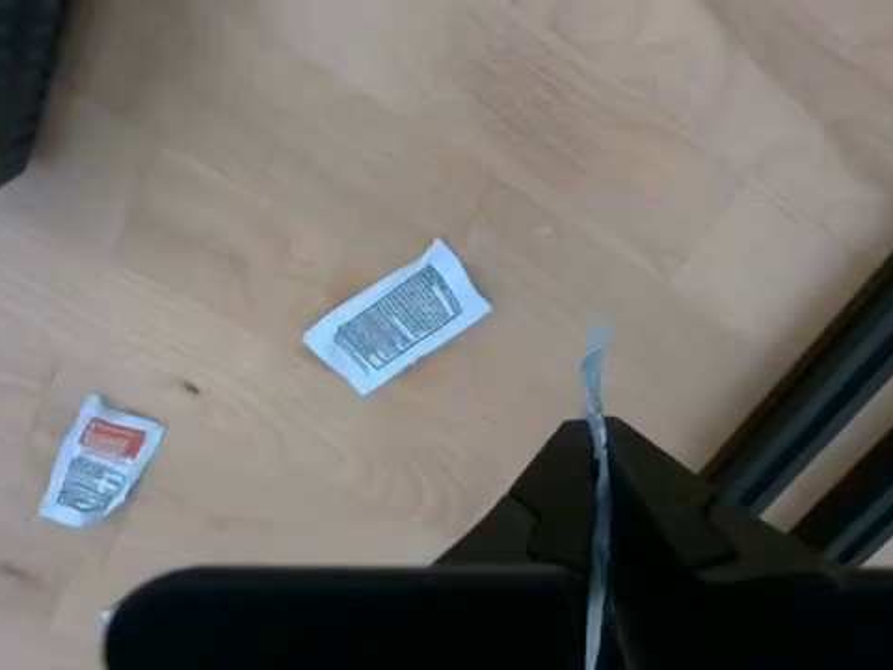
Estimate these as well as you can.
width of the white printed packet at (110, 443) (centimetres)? I'd say 3.0 cm.
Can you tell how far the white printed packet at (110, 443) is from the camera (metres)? Depth: 0.234 m.
